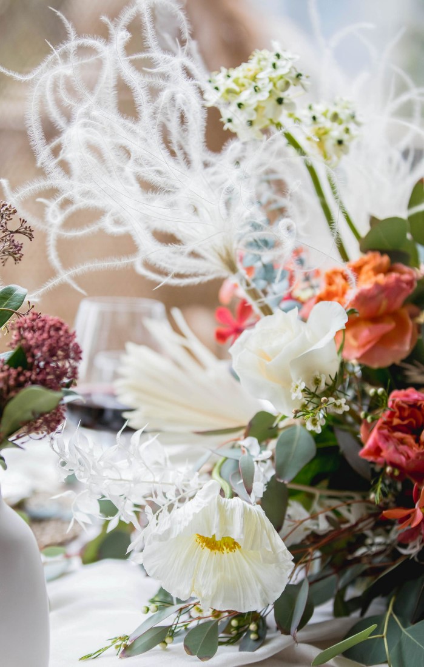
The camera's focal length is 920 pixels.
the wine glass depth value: 910 millimetres
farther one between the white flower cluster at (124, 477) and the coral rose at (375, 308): The coral rose
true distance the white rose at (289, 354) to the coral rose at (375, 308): 101 millimetres
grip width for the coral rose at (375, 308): 70 millimetres
